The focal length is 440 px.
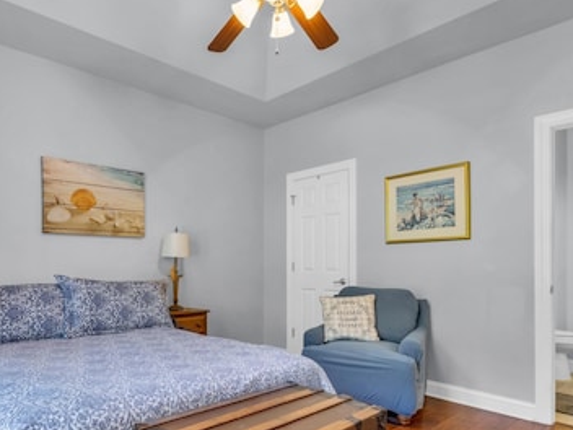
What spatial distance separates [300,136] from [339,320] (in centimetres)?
220

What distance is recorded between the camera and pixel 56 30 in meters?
3.03

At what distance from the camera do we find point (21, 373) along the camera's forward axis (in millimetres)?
1708

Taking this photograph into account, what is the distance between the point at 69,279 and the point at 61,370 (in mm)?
1338

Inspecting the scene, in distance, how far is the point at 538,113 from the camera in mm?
3481

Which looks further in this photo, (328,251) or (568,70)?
(328,251)

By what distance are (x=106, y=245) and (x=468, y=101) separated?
3188mm

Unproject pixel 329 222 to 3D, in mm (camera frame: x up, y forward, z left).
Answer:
(-96, 4590, -408)

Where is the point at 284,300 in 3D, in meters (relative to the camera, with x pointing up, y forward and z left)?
(-0.98, 4.92, 0.05)

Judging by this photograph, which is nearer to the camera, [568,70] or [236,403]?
[236,403]

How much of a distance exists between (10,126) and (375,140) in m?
3.13

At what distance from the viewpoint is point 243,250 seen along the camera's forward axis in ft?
16.1

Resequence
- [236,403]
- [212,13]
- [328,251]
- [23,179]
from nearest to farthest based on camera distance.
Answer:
[236,403]
[23,179]
[212,13]
[328,251]

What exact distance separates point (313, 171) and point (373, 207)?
828 millimetres

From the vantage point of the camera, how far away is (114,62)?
11.6ft

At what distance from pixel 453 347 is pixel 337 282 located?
3.94 feet

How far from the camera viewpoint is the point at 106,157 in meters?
3.73

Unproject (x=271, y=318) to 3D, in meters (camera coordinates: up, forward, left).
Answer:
(-1.21, 5.01, 0.20)

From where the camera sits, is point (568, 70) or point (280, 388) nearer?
point (280, 388)

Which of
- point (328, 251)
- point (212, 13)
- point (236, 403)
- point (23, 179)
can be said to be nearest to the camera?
point (236, 403)

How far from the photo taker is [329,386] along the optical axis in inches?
89.5

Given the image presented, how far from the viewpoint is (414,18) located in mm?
3463

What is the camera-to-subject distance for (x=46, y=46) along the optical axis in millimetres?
3245
